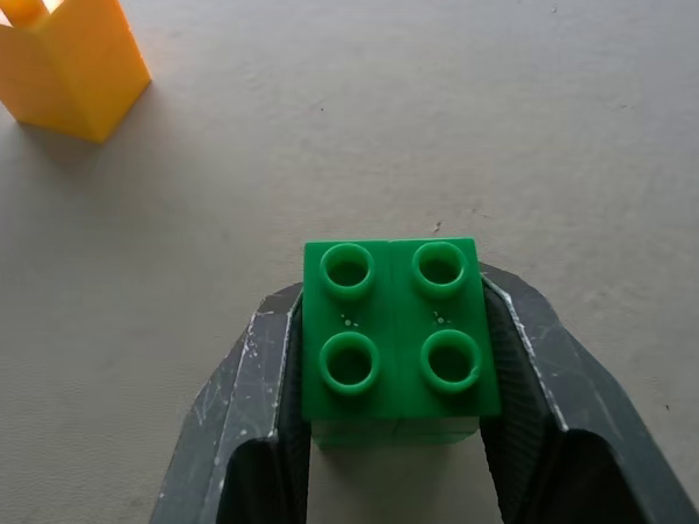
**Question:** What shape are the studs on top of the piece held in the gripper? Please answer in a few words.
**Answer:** Round, hollow cylinders

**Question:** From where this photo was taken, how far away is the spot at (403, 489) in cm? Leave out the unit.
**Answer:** 9.1

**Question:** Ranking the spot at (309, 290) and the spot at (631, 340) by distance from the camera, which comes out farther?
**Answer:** spot at (631, 340)

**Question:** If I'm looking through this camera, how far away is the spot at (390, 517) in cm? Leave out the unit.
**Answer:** 8.9

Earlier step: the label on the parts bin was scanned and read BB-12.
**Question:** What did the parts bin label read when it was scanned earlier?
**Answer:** The parts bin label read BB-12.

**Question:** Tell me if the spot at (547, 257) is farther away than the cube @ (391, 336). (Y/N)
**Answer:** Y

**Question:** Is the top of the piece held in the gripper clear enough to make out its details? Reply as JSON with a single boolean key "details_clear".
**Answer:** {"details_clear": true}

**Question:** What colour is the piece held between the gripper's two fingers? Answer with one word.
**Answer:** Green

